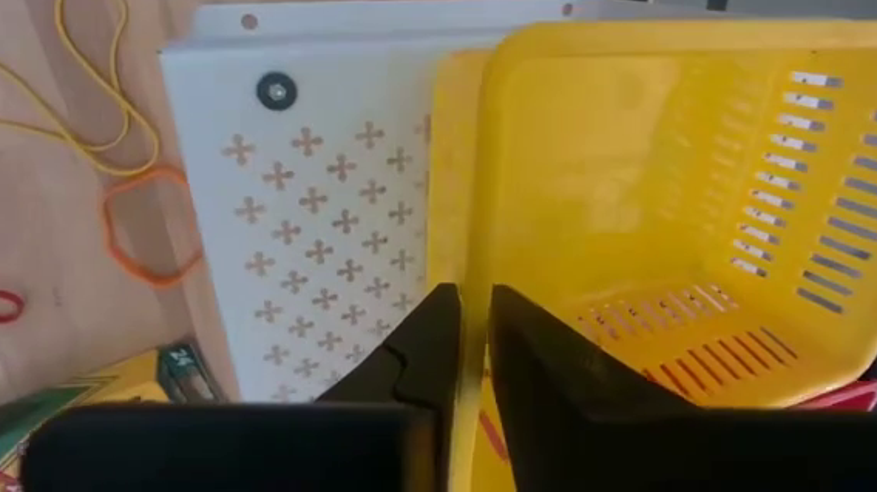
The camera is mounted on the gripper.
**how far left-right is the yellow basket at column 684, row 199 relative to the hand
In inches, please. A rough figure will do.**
3 in to the right

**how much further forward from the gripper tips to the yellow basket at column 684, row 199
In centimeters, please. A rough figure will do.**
around 9 cm

